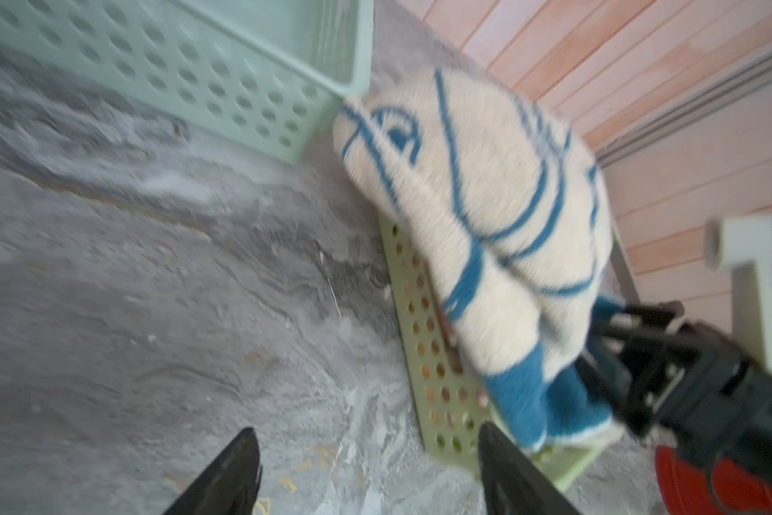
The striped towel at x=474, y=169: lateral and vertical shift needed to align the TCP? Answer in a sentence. The end effector points straight at the striped towel after shifting 2.3 inches right and 2.5 inches up.
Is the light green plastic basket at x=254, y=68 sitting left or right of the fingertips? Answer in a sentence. The light green plastic basket at x=254, y=68 lies to the gripper's left.
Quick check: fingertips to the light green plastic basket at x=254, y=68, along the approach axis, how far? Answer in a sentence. Projected onto the approach axis, the distance from the fingertips to the light green plastic basket at x=254, y=68 comes to 4.7 inches.
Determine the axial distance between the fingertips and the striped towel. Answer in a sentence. Depth-wise, along the approach, the striped towel lies in front of the fingers by 4.0 inches.
